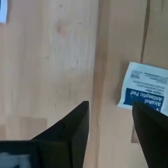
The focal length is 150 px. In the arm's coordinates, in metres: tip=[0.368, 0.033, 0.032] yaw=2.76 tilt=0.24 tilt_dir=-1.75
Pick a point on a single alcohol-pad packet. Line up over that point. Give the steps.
Single alcohol-pad packet: at (150, 91)
Where the gripper would land: (112, 97)
Gap right in the picture ≈ 0.036 m
Gap up in the picture ≈ 0.007 m
Picture right, in the arm's axes = (cos(yaw), sin(yaw)) = (cos(2.76), sin(2.76)) = (-0.928, 0.372)
Picture up, in the arm's axes = (-sin(yaw), cos(yaw)) = (-0.372, -0.928)
Move = gap right × picture right + gap up × picture up = 0.036 × (-0.928, 0.372) + 0.007 × (-0.372, -0.928) = (-0.036, 0.007) m
Target = tip + move = (0.368, 0.033) + (-0.036, 0.007) = (0.332, 0.040) m
Length of the move = √((-0.036)² + 0.007²) = 0.037 m
Lined up before the move (within 0.02 m)? 0.037 ≥ 0.02, so no
